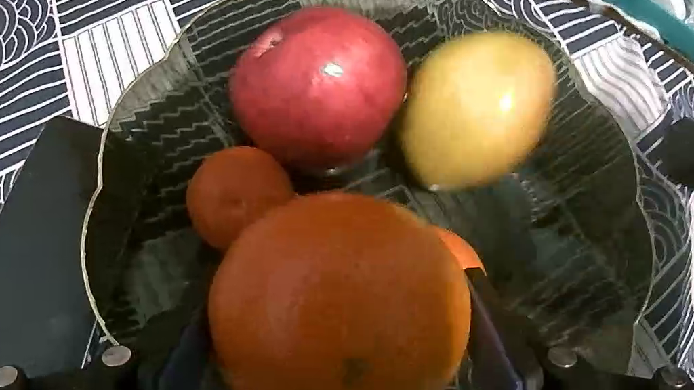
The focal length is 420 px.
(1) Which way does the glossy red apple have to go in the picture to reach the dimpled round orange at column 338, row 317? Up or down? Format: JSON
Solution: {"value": "down"}
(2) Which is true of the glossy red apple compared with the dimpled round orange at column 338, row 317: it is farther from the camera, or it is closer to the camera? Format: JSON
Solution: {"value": "farther"}
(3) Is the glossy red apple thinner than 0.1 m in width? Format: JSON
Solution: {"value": true}
